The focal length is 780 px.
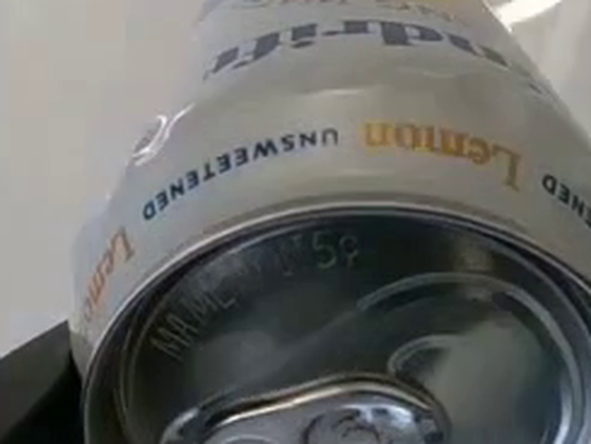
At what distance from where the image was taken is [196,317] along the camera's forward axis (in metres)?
0.075

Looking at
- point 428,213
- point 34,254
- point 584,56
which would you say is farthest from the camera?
point 34,254

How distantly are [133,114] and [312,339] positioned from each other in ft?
0.857

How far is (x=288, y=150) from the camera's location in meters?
0.071

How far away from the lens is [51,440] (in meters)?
0.080

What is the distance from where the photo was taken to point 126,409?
80mm

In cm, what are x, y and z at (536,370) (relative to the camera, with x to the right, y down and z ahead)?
(2.4, 1.5, 7.7)

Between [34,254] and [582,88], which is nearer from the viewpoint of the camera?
[582,88]

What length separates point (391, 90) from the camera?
75 millimetres

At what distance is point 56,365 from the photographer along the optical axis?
8.5 cm

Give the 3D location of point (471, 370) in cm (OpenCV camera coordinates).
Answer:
(1.7, 1.5, 7.7)

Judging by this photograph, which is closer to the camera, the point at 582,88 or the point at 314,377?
the point at 314,377

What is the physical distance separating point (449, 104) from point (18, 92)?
290mm

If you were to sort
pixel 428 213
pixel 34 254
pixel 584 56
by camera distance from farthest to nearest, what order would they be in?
pixel 34 254, pixel 584 56, pixel 428 213

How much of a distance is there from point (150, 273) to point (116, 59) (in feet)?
0.882

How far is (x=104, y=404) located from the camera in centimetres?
8.0

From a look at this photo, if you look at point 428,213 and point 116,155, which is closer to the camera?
point 428,213

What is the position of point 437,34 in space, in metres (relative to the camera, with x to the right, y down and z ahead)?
(0.016, -0.021, 0.088)

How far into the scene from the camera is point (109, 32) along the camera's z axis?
32.2cm

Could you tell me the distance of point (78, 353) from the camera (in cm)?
7.9

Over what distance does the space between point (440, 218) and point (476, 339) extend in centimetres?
1.5

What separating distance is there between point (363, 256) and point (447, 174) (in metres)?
0.011

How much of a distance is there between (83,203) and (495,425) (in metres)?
0.270
